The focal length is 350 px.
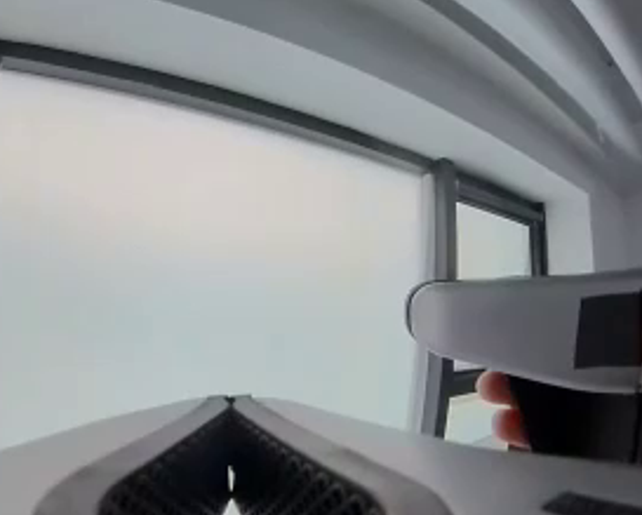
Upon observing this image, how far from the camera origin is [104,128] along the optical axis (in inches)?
31.07

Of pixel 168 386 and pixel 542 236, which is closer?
pixel 168 386

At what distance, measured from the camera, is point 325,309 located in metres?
1.16

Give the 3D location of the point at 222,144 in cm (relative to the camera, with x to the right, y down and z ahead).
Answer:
(-28.4, -33.6, 98.6)

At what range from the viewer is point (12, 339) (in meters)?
0.64

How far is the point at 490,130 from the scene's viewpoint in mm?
1169

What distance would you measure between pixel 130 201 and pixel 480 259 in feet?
4.65

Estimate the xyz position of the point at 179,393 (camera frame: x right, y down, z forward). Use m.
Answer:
(-0.363, 0.378, 0.882)

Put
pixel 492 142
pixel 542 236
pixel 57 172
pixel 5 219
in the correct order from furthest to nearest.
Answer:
pixel 542 236, pixel 492 142, pixel 57 172, pixel 5 219

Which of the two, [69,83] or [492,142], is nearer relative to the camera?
[69,83]

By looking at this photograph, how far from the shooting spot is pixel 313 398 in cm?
112.3

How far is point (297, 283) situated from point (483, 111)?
33.59 inches

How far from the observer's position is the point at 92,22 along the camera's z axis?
0.58 m

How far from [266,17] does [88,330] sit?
0.88 metres

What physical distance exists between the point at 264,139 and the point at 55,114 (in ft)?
2.06

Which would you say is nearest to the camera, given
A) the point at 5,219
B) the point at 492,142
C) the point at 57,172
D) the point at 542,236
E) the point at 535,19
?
the point at 5,219

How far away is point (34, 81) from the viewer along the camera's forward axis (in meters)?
0.67

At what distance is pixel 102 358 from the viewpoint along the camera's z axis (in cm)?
77.2

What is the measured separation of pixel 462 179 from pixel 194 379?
126.5cm

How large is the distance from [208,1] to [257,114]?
401 mm

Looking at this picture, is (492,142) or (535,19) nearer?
(535,19)

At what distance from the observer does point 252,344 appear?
1.01 metres

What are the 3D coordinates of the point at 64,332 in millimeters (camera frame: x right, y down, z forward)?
(-614, 204, 720)
